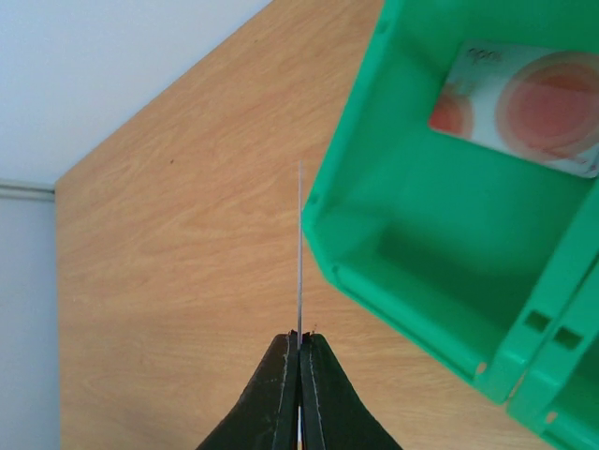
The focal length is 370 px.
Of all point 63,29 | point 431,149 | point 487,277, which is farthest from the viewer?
point 63,29

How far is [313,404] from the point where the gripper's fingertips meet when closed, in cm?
3.0

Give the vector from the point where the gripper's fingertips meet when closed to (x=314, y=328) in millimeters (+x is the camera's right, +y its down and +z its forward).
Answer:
(13, 49, 193)

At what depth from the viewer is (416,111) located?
0.214 metres

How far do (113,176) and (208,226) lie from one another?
246 mm

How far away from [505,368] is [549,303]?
3.3 cm

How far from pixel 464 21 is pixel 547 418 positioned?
20.2 cm

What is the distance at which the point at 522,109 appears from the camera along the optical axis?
0.629ft

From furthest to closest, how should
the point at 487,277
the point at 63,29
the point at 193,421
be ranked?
the point at 193,421 → the point at 63,29 → the point at 487,277

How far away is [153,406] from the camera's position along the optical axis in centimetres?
43.9

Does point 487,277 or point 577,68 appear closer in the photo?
point 577,68

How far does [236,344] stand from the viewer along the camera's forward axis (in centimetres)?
34.7

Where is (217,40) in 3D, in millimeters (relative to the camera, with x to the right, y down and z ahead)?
(-83, -190, 384)

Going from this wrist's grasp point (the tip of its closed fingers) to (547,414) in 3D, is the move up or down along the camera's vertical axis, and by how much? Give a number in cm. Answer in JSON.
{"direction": "down", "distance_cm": 4.6}

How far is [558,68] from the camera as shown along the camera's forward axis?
182 mm

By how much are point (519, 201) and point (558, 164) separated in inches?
1.01

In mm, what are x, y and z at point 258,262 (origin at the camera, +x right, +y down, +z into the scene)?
(-34, 36, 333)

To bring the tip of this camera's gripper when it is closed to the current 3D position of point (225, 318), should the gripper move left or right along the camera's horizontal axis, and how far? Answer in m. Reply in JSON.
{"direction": "left", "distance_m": 0.071}

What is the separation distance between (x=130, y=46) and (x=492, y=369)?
0.415 m

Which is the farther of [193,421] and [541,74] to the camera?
[193,421]

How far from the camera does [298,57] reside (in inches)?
12.31

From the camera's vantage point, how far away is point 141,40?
36.9 cm

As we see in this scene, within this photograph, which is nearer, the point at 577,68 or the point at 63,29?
the point at 577,68

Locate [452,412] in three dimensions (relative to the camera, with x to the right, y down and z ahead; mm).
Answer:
(93, 114, 219)

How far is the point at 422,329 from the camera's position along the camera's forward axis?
190mm

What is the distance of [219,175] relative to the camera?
375mm

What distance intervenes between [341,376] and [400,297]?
0.458 ft
